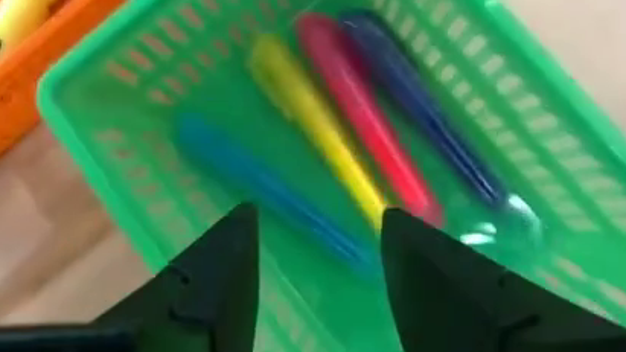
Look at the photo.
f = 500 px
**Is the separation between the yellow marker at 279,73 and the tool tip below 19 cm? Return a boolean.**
True

